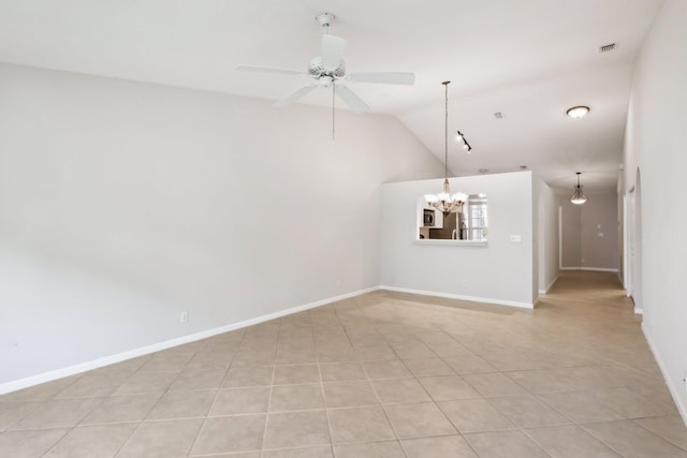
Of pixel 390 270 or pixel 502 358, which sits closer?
pixel 502 358

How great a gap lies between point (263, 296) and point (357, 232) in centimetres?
240

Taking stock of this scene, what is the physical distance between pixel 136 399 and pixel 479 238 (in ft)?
19.8

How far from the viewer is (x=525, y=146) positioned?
25.5ft

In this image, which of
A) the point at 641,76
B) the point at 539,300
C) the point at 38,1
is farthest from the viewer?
the point at 539,300

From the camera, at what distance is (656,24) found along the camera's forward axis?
11.5 ft

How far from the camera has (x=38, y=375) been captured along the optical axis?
317cm

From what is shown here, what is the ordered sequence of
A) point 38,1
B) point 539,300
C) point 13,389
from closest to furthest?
1. point 38,1
2. point 13,389
3. point 539,300

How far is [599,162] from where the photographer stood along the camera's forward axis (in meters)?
8.42

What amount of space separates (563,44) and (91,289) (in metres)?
5.82

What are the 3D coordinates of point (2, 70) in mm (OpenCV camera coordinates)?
(-3038, -1416, 3078)

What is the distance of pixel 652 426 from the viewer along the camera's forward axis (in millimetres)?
2359

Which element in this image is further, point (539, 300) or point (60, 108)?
point (539, 300)

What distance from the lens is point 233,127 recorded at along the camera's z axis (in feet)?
15.3

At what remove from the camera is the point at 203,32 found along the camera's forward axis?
10.4 ft

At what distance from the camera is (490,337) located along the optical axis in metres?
4.29

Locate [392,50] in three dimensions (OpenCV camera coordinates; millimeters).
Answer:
(551, -2008, 3893)

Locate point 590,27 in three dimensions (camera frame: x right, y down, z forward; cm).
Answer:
(263, -214, 366)

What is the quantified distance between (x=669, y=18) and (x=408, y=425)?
4056 mm

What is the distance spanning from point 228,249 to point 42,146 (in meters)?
2.15

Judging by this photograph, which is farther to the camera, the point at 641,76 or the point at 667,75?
the point at 641,76

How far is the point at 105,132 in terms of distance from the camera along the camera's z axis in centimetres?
358

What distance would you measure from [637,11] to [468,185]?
3316 millimetres
